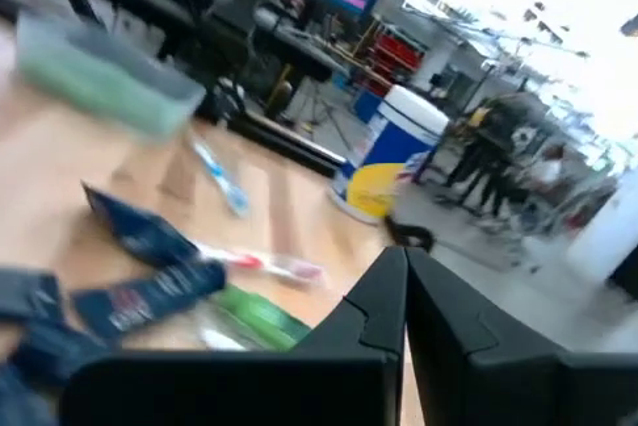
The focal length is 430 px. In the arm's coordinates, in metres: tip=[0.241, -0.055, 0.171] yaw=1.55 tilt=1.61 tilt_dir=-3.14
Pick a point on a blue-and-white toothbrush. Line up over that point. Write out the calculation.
Blue-and-white toothbrush: at (236, 197)
Going straight down, the gripper lands: below the picture
Error right in the picture ≈ -0.075 m
Error up in the picture ≈ 0.381 m
Picture right, in the arm's axes = (cos(yaw), sin(yaw)) = (cos(1.55), sin(1.55)) = (0.021, 1.000)
Picture up, in the arm's axes = (-sin(yaw), cos(yaw)) = (-1.000, 0.021)
Move = error right * picture right + error up * picture up = -0.075 * (0.021, 1.000) + 0.381 * (-1.000, 0.021) = (-0.383, -0.067) m
New position = tip + move = (0.241, -0.055) + (-0.383, -0.067) = (-0.142, -0.122) m
Length of the move = sqrt((-0.383)^2 + (-0.067)^2) = 0.389 m
Already lined up (within 0.02 m)? 0.389 >= 0.02, so no
